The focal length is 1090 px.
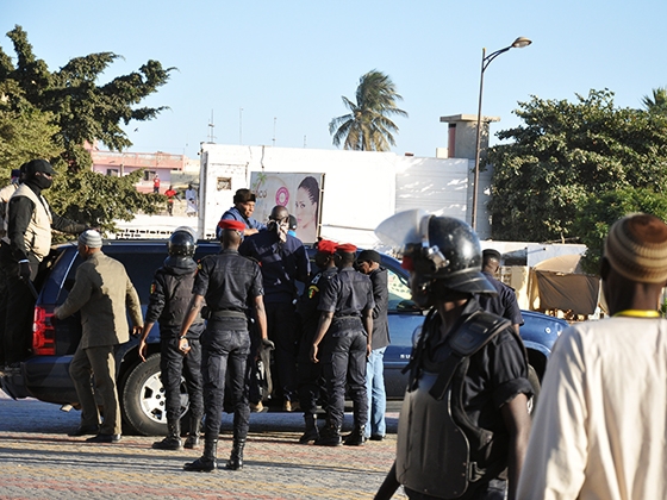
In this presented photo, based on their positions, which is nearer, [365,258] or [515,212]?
[365,258]

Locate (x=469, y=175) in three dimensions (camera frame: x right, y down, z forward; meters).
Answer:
(7.25, -3.96, 57.78)

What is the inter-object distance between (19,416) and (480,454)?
31.7 feet

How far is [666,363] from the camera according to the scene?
118 inches

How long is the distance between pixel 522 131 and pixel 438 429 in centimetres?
5254

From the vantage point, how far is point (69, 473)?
8.21 meters

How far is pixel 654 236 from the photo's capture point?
3.08 metres

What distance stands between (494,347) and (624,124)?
51.4 meters

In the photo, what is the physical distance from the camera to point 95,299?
385 inches

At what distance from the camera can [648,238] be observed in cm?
307

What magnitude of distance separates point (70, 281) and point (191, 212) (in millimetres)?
58989

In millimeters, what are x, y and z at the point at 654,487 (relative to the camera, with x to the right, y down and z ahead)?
(875, 648, 2959)

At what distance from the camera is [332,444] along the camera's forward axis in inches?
400

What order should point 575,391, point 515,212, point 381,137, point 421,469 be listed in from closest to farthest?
point 575,391, point 421,469, point 515,212, point 381,137

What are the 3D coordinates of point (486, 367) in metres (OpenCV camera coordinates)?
(0.50, 0.38, 3.55)

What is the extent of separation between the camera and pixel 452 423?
3514 mm

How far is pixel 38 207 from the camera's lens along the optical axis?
10306 millimetres

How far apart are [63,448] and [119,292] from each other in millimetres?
1460

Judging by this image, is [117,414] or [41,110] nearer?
[117,414]

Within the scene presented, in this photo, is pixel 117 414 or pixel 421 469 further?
pixel 117 414

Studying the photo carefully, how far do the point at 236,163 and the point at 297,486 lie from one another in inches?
1898

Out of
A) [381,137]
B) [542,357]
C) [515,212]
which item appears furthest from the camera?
[381,137]

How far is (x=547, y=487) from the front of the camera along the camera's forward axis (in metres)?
2.93
